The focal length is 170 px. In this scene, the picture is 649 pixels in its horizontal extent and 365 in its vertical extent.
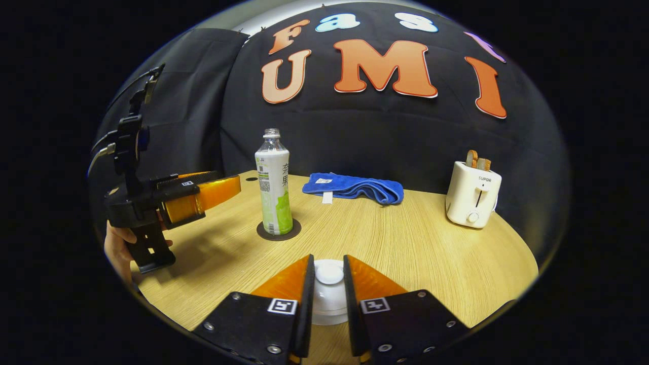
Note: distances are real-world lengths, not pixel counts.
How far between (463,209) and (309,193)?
1.601 ft

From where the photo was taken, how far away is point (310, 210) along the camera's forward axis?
451 mm

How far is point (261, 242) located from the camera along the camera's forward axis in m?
0.31

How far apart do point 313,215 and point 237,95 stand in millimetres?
823

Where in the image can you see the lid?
(329, 291)

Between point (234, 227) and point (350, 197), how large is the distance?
36.2 cm

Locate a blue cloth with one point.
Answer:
[355, 187]

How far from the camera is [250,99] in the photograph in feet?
2.16

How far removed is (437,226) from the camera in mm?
343

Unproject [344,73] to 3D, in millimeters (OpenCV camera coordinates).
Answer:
(83, -536, 458)

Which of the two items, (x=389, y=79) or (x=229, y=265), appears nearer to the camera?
(x=229, y=265)

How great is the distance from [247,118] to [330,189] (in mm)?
634

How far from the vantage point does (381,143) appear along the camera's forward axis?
1.867ft

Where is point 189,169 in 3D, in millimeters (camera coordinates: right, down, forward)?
(-776, -193, 729)

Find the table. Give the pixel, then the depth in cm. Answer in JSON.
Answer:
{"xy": [416, 248], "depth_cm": 27.7}

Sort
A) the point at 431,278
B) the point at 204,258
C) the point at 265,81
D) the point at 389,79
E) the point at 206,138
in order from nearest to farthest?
the point at 431,278
the point at 204,258
the point at 389,79
the point at 265,81
the point at 206,138

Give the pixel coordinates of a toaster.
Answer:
[472,200]

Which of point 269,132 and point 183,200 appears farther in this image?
point 269,132

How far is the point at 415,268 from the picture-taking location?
0.738 ft

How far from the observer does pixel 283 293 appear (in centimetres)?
8.7

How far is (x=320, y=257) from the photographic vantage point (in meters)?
0.27
